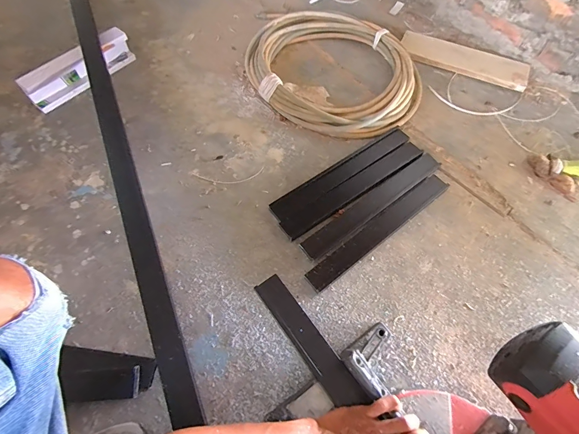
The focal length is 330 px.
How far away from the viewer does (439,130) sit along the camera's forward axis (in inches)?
32.73

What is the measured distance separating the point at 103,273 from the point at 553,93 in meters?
1.182

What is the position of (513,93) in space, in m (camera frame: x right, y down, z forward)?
(0.602, -0.333, 0.893)

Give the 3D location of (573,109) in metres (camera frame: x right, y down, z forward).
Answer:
(0.747, -0.282, 0.874)

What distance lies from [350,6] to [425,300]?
0.901 metres

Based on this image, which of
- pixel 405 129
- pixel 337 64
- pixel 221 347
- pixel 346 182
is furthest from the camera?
pixel 337 64

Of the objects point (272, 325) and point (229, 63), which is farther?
point (229, 63)

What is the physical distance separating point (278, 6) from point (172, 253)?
811 mm

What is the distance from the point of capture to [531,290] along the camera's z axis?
0.649m

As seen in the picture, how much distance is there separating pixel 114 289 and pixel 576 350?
0.675 meters

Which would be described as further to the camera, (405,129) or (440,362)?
(405,129)

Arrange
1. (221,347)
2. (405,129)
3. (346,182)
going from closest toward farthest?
1. (221,347)
2. (346,182)
3. (405,129)

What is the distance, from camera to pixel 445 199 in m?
0.739

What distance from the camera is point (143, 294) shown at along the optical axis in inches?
21.71

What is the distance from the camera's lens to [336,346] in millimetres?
592

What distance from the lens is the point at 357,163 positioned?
29.70 inches

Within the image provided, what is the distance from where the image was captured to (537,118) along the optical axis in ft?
2.811

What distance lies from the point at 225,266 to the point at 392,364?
350mm

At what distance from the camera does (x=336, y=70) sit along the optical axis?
0.914m

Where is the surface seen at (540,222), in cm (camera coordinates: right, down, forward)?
(54.1, 1.2, 71.5)

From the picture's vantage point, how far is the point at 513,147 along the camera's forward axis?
805mm

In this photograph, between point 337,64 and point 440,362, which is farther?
point 337,64

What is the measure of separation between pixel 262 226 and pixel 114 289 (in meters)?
0.300
